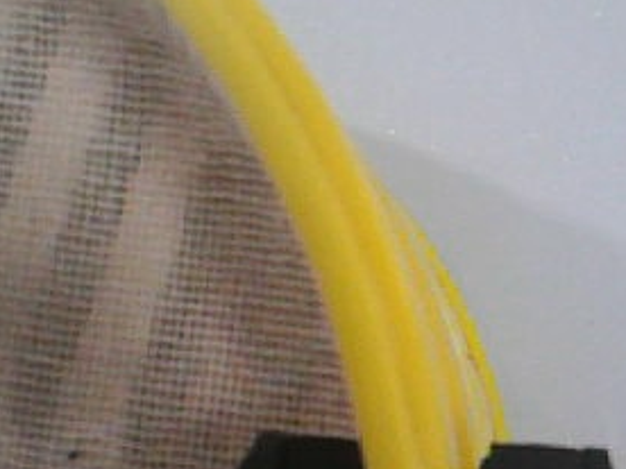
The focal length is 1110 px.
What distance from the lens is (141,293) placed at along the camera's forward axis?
0.468ft

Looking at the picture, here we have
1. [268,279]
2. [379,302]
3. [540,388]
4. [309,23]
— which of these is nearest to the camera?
[379,302]

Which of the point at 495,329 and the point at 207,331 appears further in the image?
the point at 495,329

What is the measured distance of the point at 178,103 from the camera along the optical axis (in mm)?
141

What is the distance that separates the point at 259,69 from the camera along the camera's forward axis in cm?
9.9

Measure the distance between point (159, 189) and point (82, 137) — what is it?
1.2cm

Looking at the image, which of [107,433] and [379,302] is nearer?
[379,302]

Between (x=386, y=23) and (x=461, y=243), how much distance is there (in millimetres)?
53

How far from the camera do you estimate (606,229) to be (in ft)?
0.759

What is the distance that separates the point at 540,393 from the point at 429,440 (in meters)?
0.140

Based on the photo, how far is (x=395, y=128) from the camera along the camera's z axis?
0.245 metres

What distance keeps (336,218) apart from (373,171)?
0.488ft

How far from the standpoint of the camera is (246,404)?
0.454 feet

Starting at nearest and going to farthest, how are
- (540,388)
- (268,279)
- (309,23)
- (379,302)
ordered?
1. (379,302)
2. (268,279)
3. (540,388)
4. (309,23)

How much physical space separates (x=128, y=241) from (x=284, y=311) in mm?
22

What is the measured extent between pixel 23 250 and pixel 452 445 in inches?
2.74

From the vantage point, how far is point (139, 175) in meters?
0.143

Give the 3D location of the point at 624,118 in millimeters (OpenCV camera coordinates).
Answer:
(67, -25, 235)

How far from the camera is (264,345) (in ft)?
0.453

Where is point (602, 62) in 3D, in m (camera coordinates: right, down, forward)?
(0.063, -0.037, 0.238)

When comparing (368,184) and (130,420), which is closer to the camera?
(368,184)

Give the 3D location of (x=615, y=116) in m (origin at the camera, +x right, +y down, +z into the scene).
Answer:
(0.065, -0.025, 0.235)

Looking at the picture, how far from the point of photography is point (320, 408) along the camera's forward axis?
13.5 centimetres
